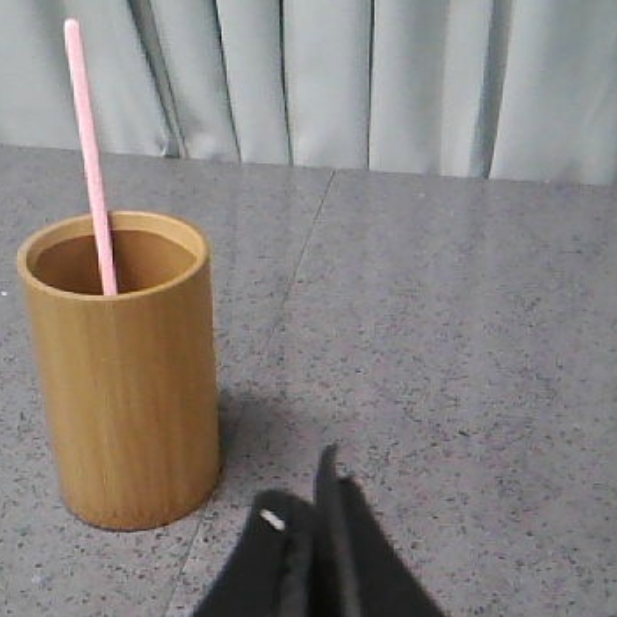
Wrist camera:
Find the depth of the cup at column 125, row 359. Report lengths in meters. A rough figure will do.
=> 0.35 m
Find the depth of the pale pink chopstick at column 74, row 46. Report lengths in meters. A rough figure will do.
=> 0.37 m
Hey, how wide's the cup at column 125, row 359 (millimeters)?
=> 76 mm
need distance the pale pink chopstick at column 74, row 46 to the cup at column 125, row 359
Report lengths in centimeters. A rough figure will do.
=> 13 cm
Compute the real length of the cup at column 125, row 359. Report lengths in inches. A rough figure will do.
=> 6 in
